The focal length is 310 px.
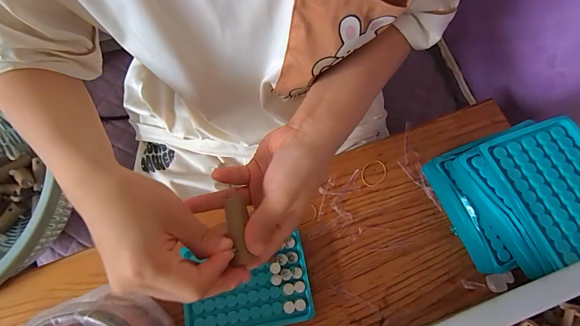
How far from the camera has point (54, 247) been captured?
0.453m

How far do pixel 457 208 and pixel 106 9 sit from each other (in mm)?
385

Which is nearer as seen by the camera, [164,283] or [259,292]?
[164,283]

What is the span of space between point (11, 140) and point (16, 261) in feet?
0.737

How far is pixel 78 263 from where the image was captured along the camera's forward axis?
35.4cm

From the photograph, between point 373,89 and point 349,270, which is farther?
point 349,270

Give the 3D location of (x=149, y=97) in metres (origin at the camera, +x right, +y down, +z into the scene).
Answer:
(-0.172, -0.081, 0.379)

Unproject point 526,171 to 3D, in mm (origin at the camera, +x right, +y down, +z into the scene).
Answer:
(224, 8, 293)

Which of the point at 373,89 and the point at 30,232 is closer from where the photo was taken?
the point at 373,89

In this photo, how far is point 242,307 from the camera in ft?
1.061

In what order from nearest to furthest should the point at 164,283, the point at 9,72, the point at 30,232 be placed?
the point at 164,283, the point at 9,72, the point at 30,232

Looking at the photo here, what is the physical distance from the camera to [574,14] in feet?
1.135

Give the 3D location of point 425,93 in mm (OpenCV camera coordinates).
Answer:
(230, -119, 527)

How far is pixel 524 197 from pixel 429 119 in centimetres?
25.0

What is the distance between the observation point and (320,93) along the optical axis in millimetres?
276

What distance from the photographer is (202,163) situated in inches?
15.76

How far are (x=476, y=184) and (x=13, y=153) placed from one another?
0.609m

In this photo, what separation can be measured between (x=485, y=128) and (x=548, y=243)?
17.4cm

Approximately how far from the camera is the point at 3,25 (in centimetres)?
24.3

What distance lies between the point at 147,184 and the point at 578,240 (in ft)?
1.165

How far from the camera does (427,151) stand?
38.8 cm

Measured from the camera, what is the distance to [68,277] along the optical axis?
0.347 meters

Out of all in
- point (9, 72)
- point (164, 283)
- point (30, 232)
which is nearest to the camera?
point (164, 283)
